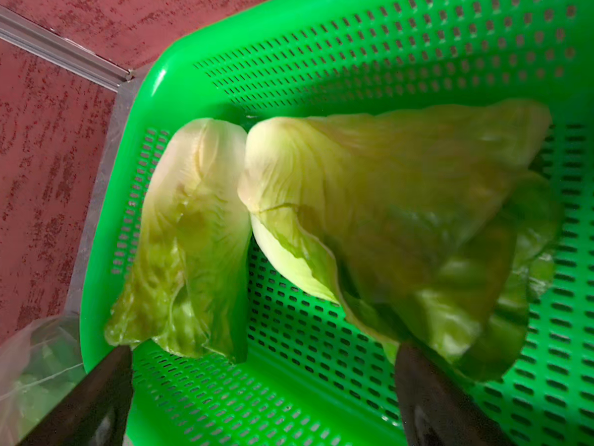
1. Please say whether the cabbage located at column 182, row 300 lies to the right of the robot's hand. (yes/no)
no
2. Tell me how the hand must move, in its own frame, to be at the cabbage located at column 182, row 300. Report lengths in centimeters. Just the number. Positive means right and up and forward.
(-4.6, -6.1, 8.3)
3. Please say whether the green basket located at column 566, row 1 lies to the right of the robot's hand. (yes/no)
yes
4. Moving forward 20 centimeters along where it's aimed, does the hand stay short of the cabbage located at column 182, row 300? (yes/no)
no
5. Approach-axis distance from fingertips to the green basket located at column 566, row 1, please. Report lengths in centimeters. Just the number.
9.3
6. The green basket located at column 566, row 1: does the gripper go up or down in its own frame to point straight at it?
up
